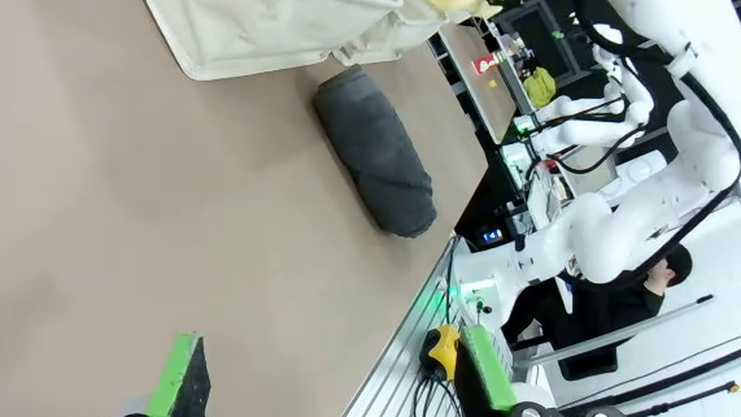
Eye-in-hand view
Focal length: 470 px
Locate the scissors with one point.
I don't see the scissors anywhere in the frame.
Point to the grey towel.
(x=375, y=151)
